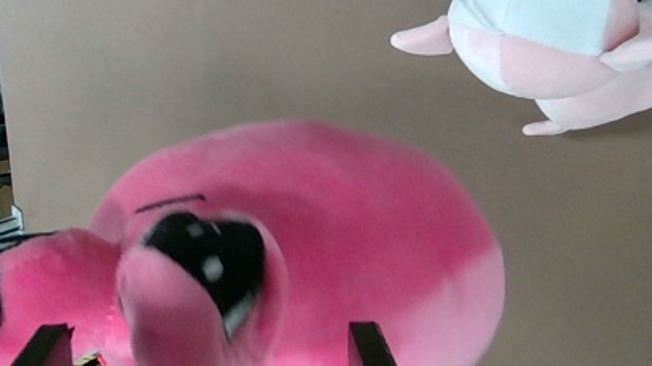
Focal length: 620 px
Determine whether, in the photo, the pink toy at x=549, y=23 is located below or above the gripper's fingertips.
above

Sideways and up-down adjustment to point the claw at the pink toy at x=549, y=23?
right by 177 mm and up by 92 mm

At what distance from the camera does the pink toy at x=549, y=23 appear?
337 mm

